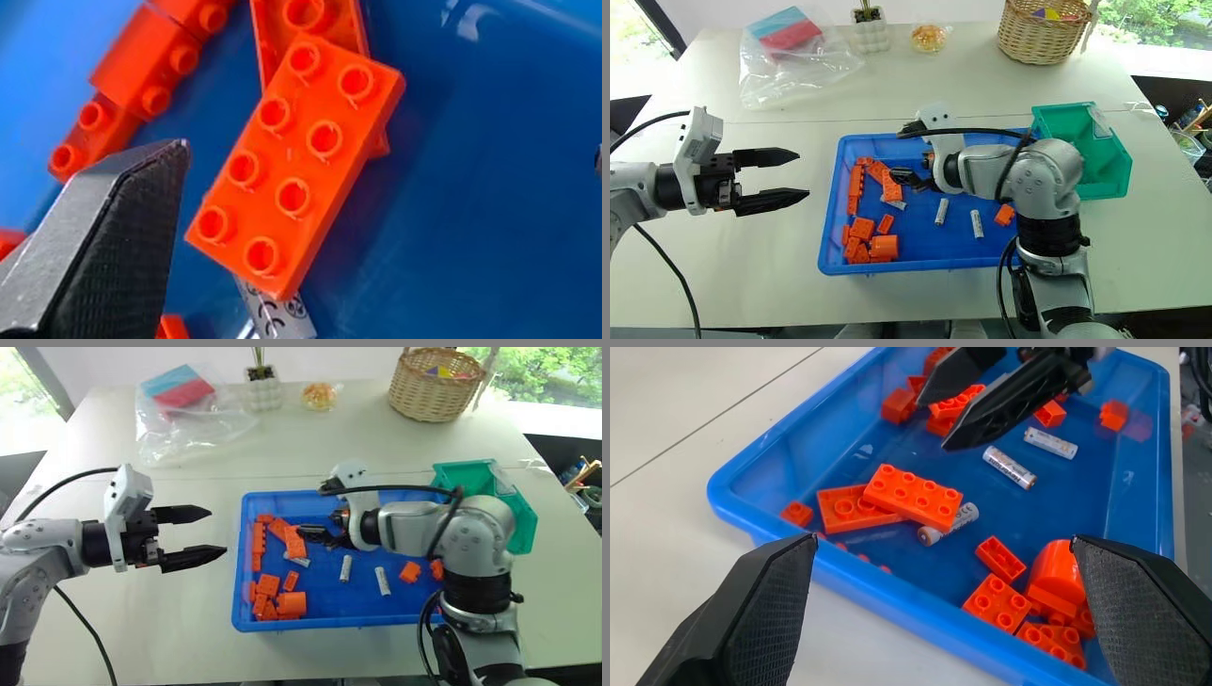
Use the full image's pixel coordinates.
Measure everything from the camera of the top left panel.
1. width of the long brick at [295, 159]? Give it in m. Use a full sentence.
Width-wise, the long brick at [295, 159] comes in at 0.030 m.
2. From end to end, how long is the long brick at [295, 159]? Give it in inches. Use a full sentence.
The overall length of the long brick at [295, 159] works out to 2.4 in.
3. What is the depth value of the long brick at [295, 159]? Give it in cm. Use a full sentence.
From the lens, the long brick at [295, 159] is about 14.2 cm away.
